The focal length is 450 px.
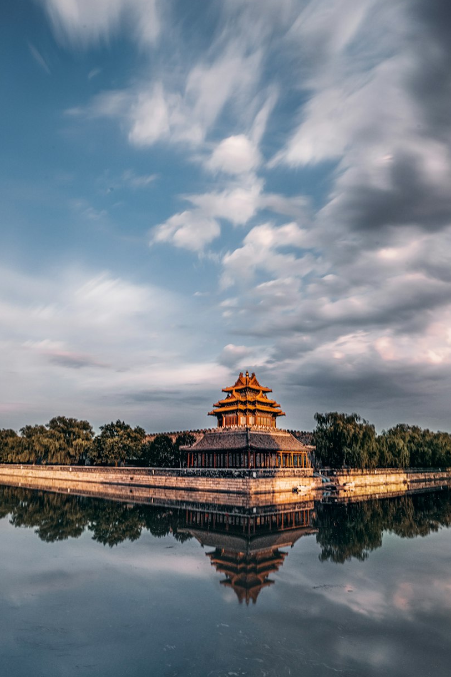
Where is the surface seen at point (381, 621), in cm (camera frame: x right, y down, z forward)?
(503, 921, 1376)

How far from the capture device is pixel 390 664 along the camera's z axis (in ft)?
35.8

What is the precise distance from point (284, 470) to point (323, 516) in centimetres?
1180

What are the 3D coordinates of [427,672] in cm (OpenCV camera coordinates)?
(502, 838, 1050)

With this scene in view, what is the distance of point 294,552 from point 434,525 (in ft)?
50.7

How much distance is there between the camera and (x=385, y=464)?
63162 mm

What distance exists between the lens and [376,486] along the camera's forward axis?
58.7 meters

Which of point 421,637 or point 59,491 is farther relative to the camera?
point 59,491

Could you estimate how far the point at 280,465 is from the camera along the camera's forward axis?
53679mm

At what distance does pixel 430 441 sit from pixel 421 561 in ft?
184

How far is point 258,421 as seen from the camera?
207 feet

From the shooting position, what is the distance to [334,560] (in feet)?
72.5

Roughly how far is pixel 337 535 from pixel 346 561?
256 inches

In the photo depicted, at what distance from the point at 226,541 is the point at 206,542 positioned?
1166 millimetres

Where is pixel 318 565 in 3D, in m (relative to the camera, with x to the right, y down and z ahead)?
(4.49, 11.18, 20.98)

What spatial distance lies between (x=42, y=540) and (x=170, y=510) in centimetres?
1237

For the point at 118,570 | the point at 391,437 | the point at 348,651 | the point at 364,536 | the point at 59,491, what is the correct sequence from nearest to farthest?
the point at 348,651, the point at 118,570, the point at 364,536, the point at 59,491, the point at 391,437

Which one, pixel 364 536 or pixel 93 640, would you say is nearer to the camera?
pixel 93 640

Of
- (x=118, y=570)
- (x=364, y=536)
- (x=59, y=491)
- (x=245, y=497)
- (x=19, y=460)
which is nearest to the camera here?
(x=118, y=570)

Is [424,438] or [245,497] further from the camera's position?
[424,438]

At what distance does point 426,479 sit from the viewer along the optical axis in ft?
226

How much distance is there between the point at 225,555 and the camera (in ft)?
75.2

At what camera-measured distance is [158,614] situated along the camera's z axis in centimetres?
1491
